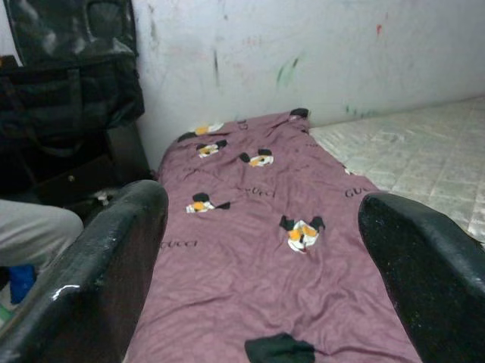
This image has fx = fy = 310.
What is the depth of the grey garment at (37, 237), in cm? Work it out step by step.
Actual span ≈ 16.0 cm
Endpoints: (34, 266), (42, 206)
Span in the image = sqrt((42 - 34)^2 + (266 - 206)^2) = 61 px
Distance from the camera = focal length * actual span / span in the image = 310 * 16.0 / 61 = 81.3 cm
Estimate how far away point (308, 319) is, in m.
0.517
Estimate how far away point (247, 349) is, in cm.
47.9
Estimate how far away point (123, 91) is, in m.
0.984
